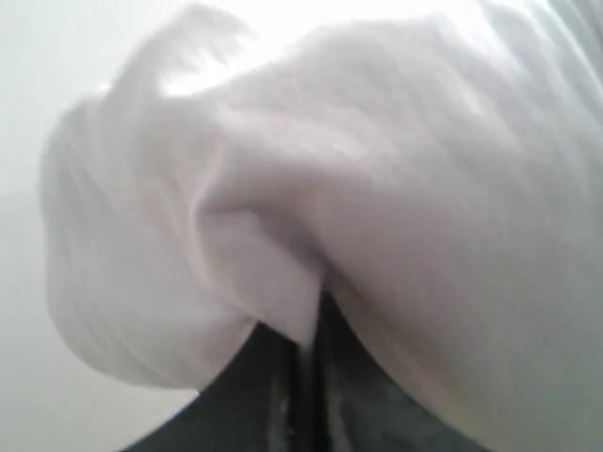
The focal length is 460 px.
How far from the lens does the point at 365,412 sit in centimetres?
6.8

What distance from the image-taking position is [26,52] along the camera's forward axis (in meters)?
0.38

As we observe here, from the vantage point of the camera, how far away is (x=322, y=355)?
0.09 metres

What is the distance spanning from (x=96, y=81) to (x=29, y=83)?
2.07 inches

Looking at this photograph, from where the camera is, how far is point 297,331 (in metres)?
0.10

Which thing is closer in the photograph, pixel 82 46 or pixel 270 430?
pixel 270 430

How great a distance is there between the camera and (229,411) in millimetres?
68

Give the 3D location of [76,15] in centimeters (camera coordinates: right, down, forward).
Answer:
(-19.3, -16.4, 40.5)

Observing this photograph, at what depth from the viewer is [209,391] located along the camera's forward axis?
7.4 cm

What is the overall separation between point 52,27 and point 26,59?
0.04 m

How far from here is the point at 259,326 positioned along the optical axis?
9.7 cm

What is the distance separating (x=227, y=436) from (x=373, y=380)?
0.03 metres

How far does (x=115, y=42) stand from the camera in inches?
16.84

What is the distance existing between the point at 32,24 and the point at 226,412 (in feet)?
1.37

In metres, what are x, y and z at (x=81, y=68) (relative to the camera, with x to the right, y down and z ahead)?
(-0.191, -0.120, 0.411)

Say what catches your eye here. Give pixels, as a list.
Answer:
- shirt (377, 187)
